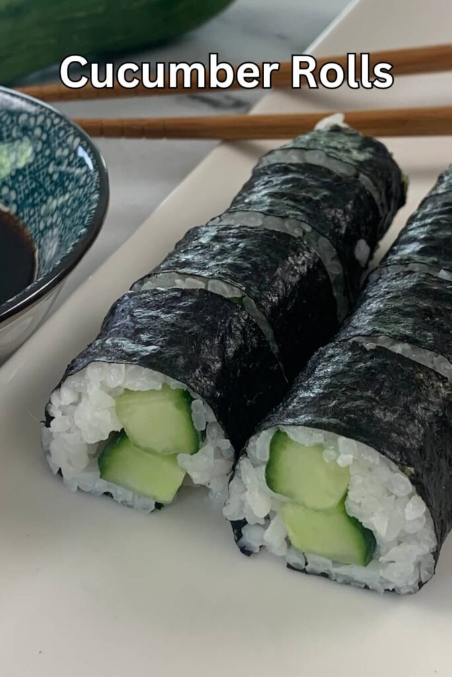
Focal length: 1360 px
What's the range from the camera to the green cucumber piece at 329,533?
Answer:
Close to 21.7 centimetres.
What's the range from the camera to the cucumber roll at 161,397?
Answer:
Close to 22.4 centimetres.
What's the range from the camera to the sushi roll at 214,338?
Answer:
Close to 23.0 centimetres.
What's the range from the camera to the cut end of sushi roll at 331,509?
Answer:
Close to 21.5 centimetres.
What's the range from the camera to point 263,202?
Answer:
Close to 26.5 centimetres.
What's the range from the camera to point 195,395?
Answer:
Close to 22.3 centimetres.
